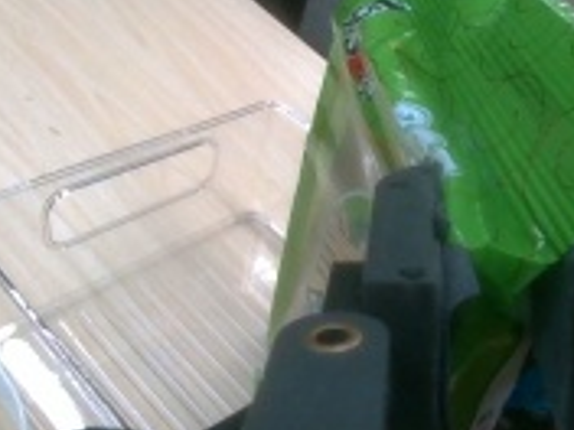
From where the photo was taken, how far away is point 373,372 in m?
0.066

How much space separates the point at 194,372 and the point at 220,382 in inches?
0.49

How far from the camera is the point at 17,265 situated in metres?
0.361

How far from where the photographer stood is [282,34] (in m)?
0.552

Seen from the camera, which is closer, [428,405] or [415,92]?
[428,405]

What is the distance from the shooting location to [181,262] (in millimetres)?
376

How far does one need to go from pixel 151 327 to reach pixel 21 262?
0.230 feet

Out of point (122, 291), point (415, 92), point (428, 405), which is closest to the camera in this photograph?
point (428, 405)

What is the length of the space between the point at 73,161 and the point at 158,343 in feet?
0.430

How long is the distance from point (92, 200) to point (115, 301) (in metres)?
0.068

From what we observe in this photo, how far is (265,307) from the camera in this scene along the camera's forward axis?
1.194 ft

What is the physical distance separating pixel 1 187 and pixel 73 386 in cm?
13.0

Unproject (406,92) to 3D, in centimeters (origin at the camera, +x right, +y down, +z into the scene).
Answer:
(2.1, -2.2, 12.5)

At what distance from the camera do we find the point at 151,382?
0.327 meters

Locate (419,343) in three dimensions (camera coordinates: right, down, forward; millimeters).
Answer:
(14, 14, 76)

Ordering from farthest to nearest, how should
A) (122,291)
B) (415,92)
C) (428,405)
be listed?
(122,291) > (415,92) > (428,405)

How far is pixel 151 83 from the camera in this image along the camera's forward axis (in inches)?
18.93

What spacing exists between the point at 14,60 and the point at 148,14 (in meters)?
0.105

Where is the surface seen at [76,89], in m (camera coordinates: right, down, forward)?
(-0.126, -0.078, 0.462)

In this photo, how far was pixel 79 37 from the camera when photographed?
50.0cm

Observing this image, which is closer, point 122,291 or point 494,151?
point 494,151

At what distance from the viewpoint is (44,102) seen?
1.473 feet
